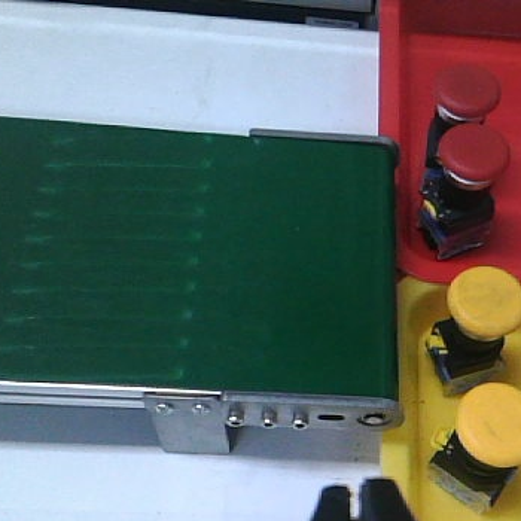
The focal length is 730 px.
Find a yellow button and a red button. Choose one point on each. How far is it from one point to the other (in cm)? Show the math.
Yellow button: pixel (499, 424), depth ≈ 31.4 cm
Red button: pixel (466, 88), depth ≈ 40.8 cm
Gap in the image plane ≈ 17.6 cm
Depth gap = 40.8 - 31.4 = 9.4 cm
Distance = √(gap in the image plane² + depth gap²) = √(17.6² + 9.4²) = 20.0 cm
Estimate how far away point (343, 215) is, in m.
0.372
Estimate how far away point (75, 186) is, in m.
0.365
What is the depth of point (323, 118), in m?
0.494
